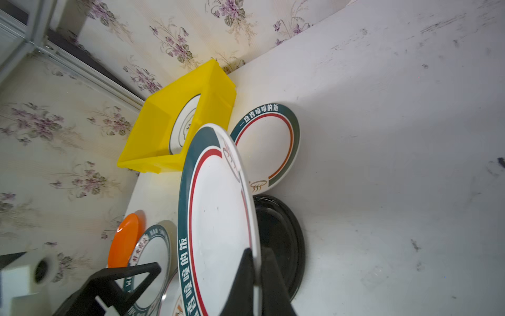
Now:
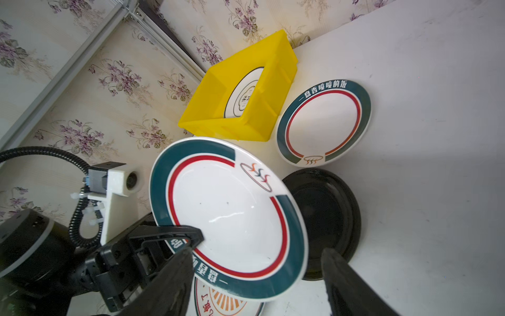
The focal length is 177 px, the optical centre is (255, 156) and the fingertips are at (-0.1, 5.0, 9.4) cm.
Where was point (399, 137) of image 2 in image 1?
[325, 154]
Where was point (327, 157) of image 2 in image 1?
[270, 181]
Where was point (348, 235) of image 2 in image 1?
[295, 259]
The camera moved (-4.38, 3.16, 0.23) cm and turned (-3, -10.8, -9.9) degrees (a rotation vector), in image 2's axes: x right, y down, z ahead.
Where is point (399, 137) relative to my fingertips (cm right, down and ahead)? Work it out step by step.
Match in image 1: (325, 154)
Lens distortion: small
With the camera's turn undone = (325, 154) rotated by (3, 10.8, 9.9) degrees = (367, 160)
Parallax in x = 367 - 399 = -32 px
Pixels from centre = 367 - 255 = 112 px
Depth = (focal length * move right - pixels from centre * move ahead) / parallax = (177 * (-4.38) - 112 * 0.23) / (-32) = (-775.26 - 25.76) / (-32) = -801.02 / (-32) = 25.0 cm
Right of the camera = (x - centre x) * depth / focal length = (399 - 255) * 25.0 / 177 = 20.3 cm
Down from the camera = (y - centre y) * depth / focal length = (137 - 156) * 25.0 / 177 = -2.7 cm
Offset = (right, down, depth) - fingertips = (20.3, -2.7, 25.0) - (-0.1, 5.0, 9.4) = (20.4, -7.7, 15.6) cm
Between the fingers? no
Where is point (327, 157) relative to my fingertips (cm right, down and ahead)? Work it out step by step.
Match in image 1: (270, 181)
Lens distortion: small
With the camera's turn undone = (270, 181) rotated by (3, 10.8, 9.9) degrees = (300, 177)
Parallax in x = 300 - 327 = -27 px
Pixels from centre = 300 - 255 = 45 px
Depth = (focal length * move right - pixels from centre * move ahead) / parallax = (177 * (-4.38) - 45 * 0.23) / (-27) = (-775.26 - 10.35) / (-27) = -785.61 / (-27) = 29.1 cm
Right of the camera = (x - centre x) * depth / focal length = (327 - 255) * 29.1 / 177 = 11.8 cm
Down from the camera = (y - centre y) * depth / focal length = (157 - 156) * 29.1 / 177 = 0.2 cm
Offset = (right, down, depth) - fingertips = (11.8, 0.2, 29.1) - (-0.1, 5.0, 9.4) = (11.9, -4.8, 19.7) cm
Between the fingers? no
